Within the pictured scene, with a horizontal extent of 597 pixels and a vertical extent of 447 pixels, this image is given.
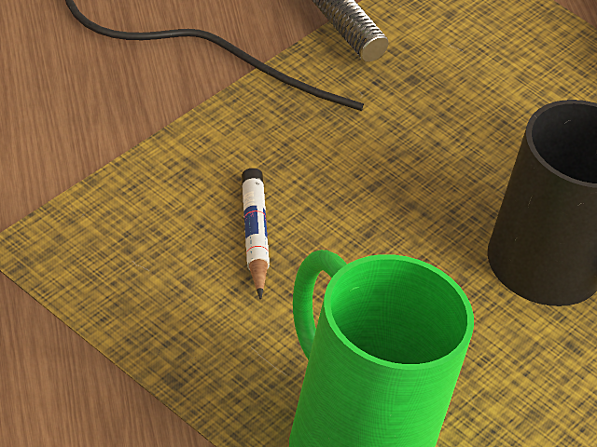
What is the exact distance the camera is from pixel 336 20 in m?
1.21

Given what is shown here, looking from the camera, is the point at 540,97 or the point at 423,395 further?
the point at 540,97

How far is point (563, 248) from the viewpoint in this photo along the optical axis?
3.504 feet

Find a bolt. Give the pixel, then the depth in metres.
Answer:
[354, 27], 1.202 metres

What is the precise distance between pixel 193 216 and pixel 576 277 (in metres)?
0.21

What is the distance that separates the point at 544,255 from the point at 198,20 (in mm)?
274

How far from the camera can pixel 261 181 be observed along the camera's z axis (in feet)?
3.67

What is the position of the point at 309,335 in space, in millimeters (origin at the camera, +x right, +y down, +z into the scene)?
(5, 56, 1015)

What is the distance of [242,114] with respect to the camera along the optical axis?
3.829 feet

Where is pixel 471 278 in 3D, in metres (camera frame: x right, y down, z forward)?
(0.093, 0.030, 1.105)

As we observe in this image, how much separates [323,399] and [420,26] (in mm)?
363

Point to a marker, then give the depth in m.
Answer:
(256, 226), 1.091 m

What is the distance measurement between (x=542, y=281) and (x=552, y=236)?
0.113ft

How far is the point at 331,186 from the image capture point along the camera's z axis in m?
1.14

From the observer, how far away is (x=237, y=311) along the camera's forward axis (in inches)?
41.85

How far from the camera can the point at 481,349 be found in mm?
1071

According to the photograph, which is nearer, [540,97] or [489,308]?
[489,308]

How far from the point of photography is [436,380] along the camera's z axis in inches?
36.41

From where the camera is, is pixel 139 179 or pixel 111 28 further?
pixel 111 28
